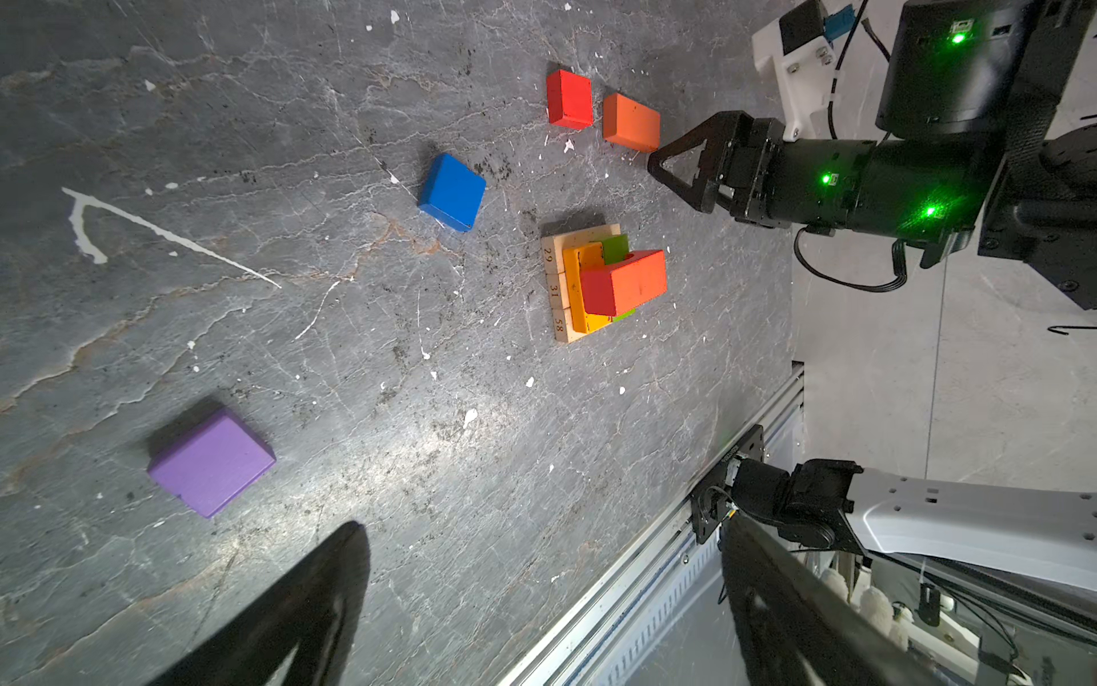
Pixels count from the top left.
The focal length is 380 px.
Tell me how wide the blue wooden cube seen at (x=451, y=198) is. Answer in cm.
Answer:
3.2 cm
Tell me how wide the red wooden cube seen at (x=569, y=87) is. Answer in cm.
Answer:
3.3 cm
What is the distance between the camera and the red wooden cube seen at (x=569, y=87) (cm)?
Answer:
26.6 cm
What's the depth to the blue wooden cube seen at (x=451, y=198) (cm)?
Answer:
21.6 cm
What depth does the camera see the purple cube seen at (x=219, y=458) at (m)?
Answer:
0.160 m
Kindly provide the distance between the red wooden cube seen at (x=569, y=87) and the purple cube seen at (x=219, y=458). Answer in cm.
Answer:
27.7 cm
